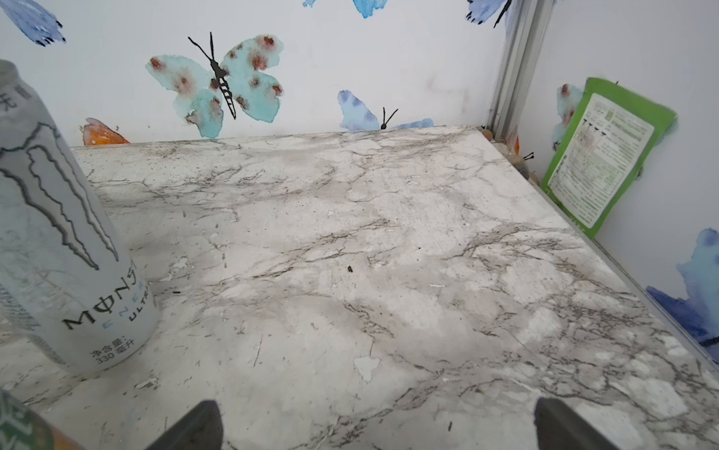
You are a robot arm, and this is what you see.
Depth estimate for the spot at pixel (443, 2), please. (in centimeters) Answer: Roughly 39.6 cm from the viewpoint.
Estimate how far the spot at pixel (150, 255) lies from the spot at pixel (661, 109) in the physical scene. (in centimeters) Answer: Roughly 44.8 cm in a straight line.
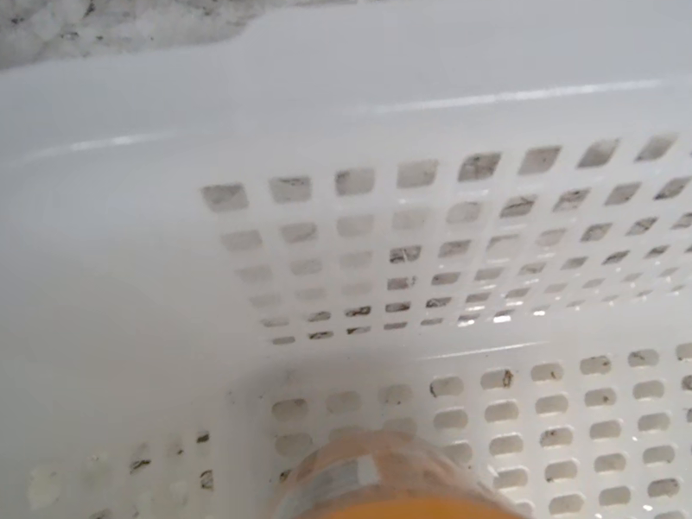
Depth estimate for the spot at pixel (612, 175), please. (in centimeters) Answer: Roughly 10.2 cm from the viewpoint.
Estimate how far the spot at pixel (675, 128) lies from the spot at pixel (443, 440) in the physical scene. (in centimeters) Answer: Roughly 10.7 cm in a straight line.
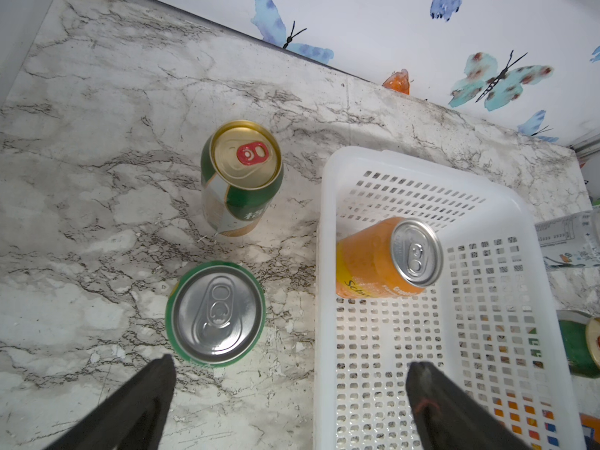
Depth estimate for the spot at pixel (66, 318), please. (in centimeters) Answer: Roughly 20.9 cm from the viewpoint.
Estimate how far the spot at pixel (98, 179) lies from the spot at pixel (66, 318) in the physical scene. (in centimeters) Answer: Roughly 12.5 cm in a straight line.
